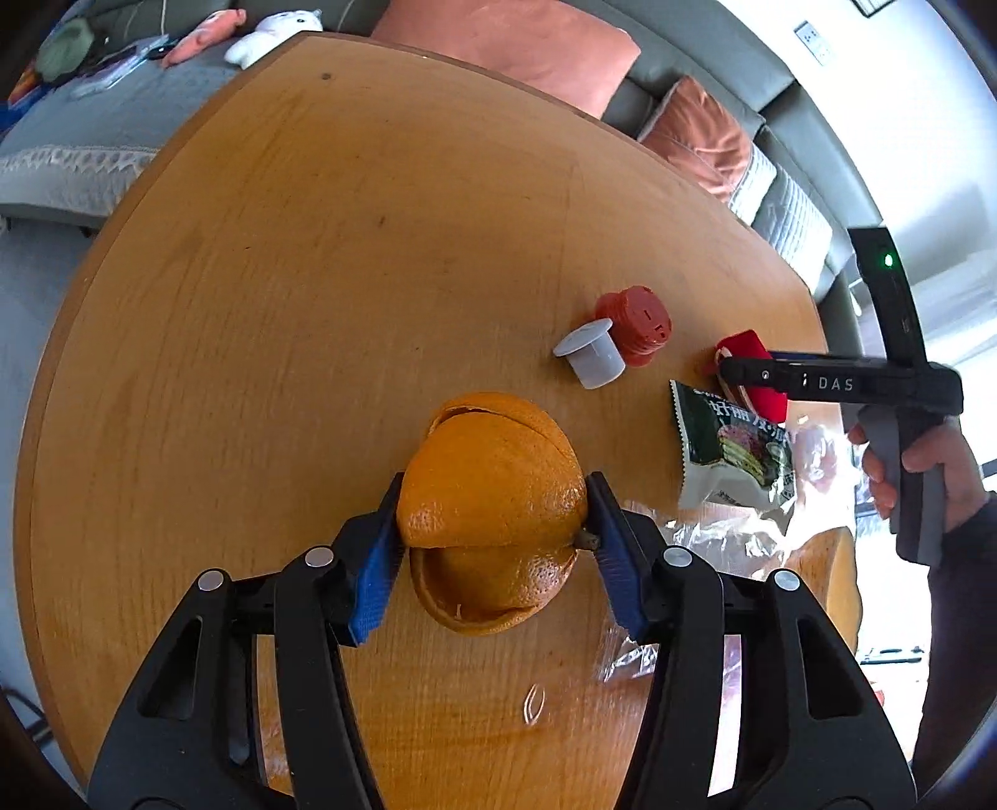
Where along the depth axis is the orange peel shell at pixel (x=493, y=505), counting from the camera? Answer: 9.3 cm
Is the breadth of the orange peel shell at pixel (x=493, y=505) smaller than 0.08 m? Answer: yes
